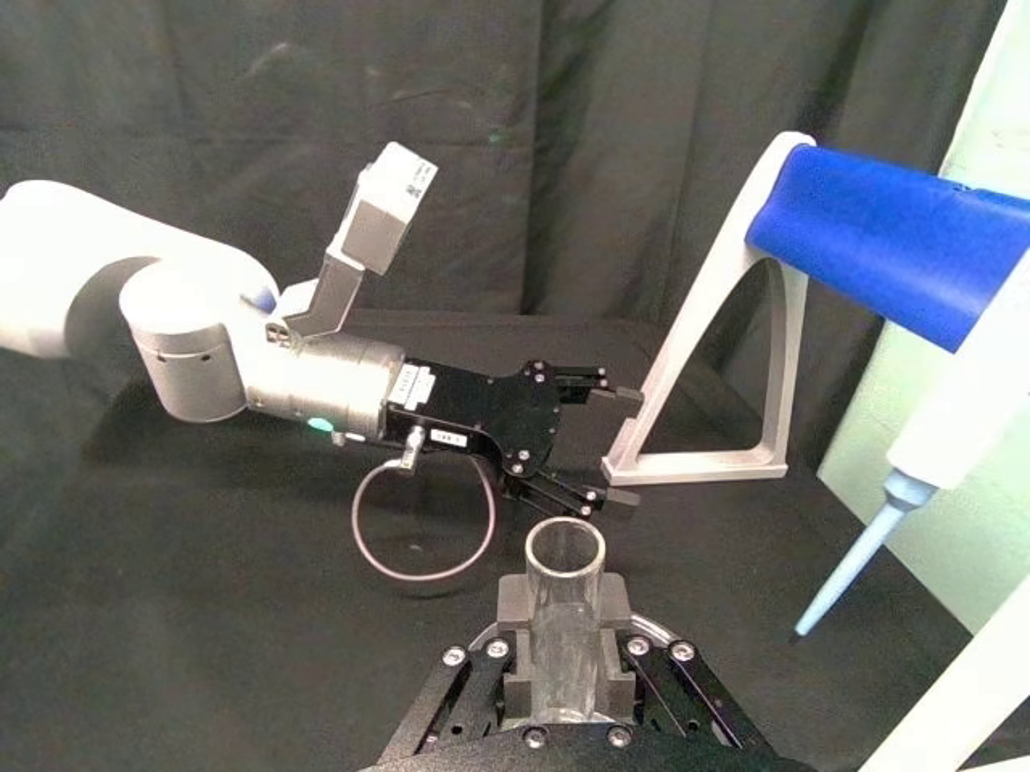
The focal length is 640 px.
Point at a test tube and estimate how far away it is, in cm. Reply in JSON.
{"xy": [564, 546], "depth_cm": 14.4}
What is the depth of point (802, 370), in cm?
89.6
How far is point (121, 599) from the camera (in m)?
0.365
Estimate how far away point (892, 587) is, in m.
0.452
